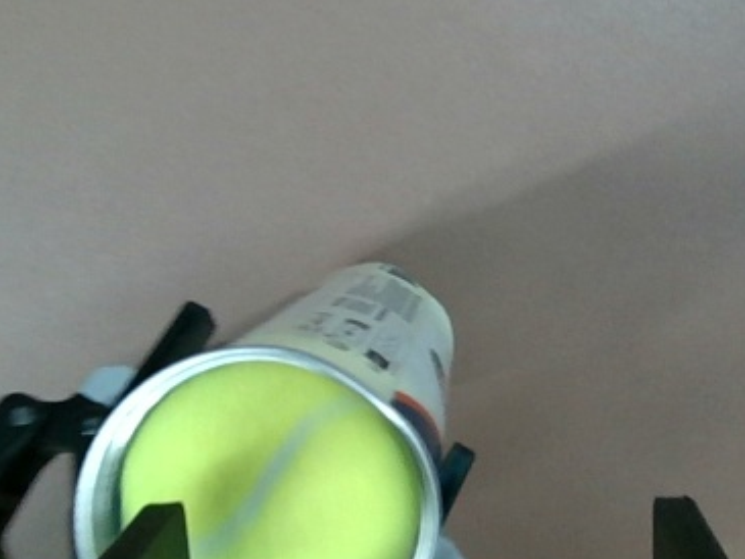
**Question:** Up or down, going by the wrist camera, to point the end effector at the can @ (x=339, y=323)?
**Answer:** Up

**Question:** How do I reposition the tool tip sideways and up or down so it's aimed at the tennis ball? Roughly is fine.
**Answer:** 1 inch left; 0 inches up

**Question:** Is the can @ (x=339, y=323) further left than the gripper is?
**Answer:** Yes

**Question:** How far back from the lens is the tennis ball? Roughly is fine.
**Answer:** Approx. 7 inches

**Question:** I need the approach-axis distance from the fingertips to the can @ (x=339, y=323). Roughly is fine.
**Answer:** Approx. 2 inches

